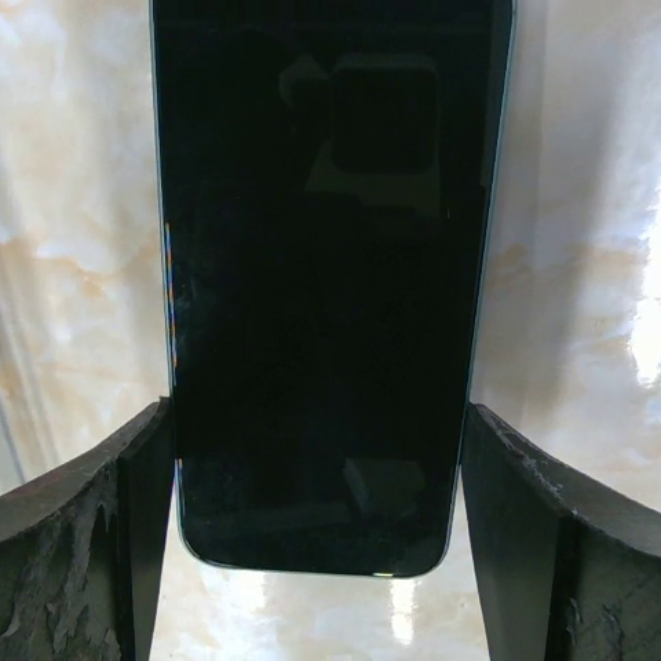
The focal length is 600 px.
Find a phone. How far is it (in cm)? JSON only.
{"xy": [329, 97], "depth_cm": 11.9}
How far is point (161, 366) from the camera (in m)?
0.189
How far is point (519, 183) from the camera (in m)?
0.135
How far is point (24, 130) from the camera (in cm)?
16.4
